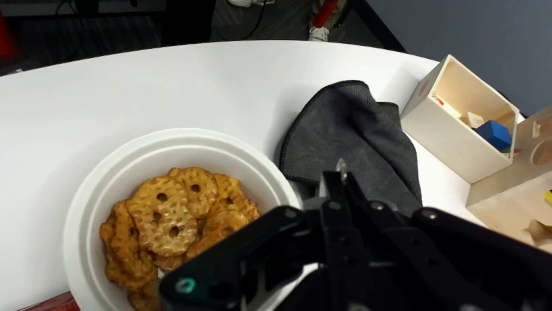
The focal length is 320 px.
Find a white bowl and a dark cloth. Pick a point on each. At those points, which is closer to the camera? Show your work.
White bowl: pixel (179, 147), depth ~ 24.2 cm
Dark cloth: pixel (346, 126), depth ~ 36.0 cm
Depths: 24.2 < 36.0
Closer to the camera: white bowl
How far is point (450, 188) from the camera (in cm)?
41.4
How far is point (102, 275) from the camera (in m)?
0.19
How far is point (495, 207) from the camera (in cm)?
38.0
